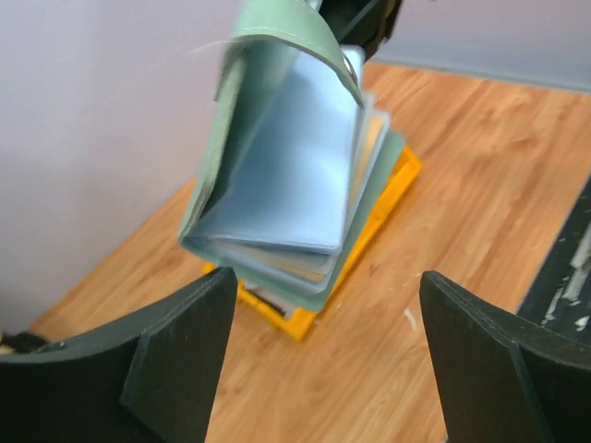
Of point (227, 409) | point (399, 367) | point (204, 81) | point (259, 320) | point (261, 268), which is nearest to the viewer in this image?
point (261, 268)

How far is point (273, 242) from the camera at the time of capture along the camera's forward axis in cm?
17.5

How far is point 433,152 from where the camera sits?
2.370 ft

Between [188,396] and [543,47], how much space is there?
36.68 inches

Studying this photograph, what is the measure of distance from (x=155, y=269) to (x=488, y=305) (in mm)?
737

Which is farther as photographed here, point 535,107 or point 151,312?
point 535,107

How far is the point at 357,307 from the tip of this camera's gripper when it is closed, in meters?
0.446

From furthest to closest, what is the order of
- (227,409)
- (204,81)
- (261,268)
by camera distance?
(204,81), (227,409), (261,268)

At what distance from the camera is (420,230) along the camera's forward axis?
2.045 feet

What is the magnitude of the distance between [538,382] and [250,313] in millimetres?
591

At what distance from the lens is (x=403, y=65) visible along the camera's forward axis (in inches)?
39.76

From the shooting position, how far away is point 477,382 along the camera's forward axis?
0.090 metres

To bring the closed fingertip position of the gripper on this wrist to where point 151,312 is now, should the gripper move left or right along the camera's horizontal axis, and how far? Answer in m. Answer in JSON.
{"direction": "left", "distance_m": 0.046}

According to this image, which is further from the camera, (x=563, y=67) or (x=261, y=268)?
(x=563, y=67)

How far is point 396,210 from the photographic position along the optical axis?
2.183 ft

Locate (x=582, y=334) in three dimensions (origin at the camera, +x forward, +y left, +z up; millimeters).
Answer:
(451, -346, -136)

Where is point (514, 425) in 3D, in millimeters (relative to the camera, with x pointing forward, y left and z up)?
(71, -41, -38)

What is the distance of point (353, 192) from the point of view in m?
0.184

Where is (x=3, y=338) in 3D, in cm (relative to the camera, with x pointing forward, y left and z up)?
(54.0, 37.9, -15.2)

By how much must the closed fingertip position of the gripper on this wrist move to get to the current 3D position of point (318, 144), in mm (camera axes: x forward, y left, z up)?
(36, -1, 56)

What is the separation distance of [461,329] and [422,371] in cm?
43.6

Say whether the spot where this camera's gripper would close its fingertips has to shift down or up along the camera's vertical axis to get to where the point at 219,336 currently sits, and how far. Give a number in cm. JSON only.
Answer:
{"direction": "down", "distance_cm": 2.0}

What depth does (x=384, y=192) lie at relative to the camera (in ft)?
2.085

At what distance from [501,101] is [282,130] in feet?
2.380

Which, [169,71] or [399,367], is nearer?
[399,367]

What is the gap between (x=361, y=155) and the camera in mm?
187

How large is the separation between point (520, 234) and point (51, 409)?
0.621m
